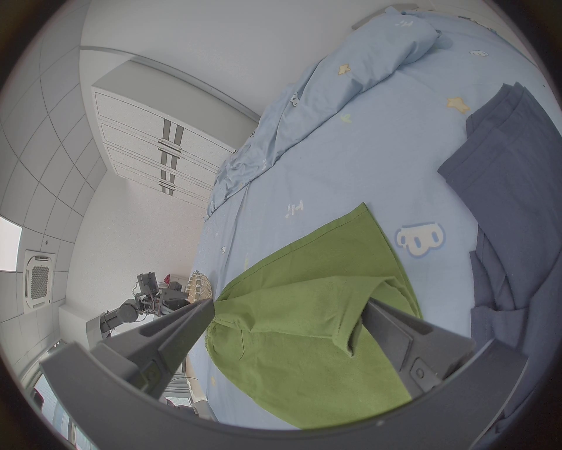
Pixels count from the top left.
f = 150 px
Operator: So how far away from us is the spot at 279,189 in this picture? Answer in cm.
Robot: 39.6
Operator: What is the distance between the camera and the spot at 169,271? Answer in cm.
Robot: 268.6
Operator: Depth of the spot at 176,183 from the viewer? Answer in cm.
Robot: 171.0
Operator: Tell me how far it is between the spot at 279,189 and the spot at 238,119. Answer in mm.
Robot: 1303
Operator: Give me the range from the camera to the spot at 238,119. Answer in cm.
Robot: 123.4
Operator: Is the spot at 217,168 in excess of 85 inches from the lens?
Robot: nope
